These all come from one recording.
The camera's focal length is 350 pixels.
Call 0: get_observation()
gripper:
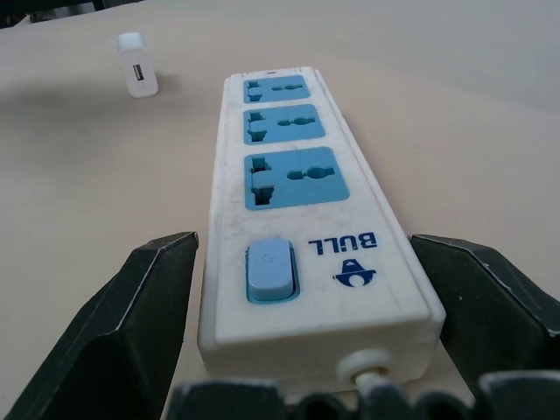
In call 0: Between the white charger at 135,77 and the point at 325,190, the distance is 19.5 cm.
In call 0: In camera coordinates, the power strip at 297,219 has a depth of 9.6 cm.
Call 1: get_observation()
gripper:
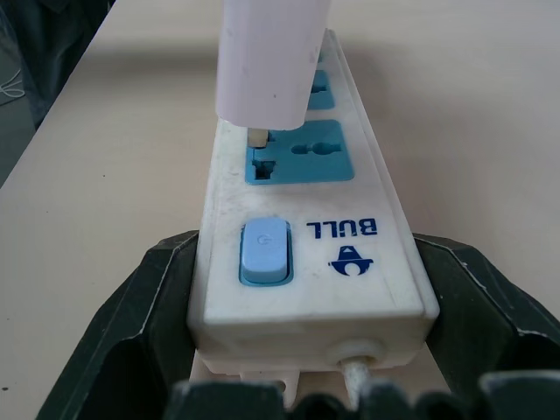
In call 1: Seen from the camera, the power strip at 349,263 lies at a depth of 7.8 cm.
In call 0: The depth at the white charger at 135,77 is 23.9 cm.
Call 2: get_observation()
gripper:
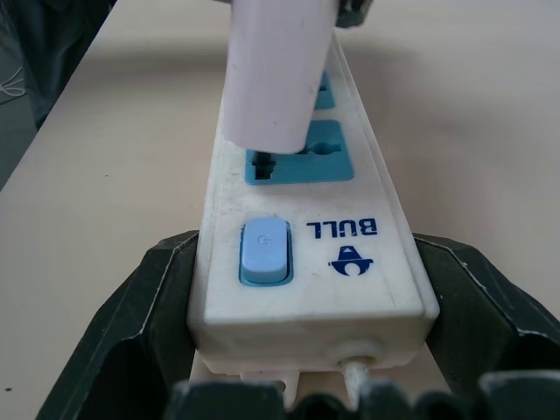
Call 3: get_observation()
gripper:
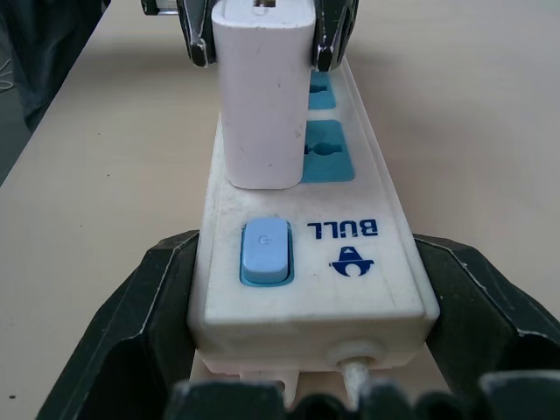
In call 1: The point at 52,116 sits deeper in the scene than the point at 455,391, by 12.7 cm.
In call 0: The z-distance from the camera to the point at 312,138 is 13.1 cm.
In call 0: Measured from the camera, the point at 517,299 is 6.0 cm away.
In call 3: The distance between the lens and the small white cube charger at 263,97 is 8.0 cm.
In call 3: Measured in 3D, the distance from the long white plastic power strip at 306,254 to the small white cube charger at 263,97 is 3.8 cm.
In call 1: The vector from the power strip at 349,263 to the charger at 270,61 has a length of 4.8 cm.
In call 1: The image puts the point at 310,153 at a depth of 10.4 cm.
